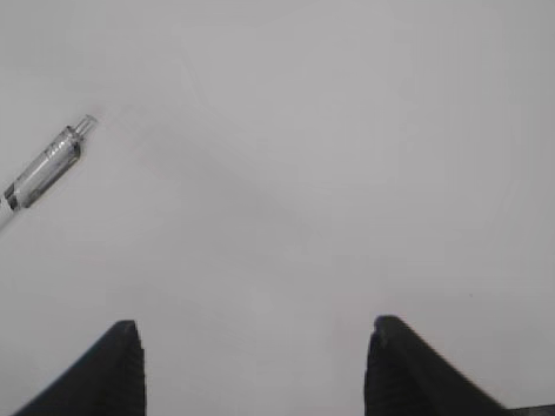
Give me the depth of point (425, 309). 34.9 cm
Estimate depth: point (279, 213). 33.3 cm
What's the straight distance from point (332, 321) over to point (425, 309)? 5.7 cm
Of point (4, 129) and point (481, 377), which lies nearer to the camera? Point (4, 129)
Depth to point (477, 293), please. 35.3 cm
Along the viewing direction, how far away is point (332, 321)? 34.2 cm
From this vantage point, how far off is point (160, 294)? 32.7 cm
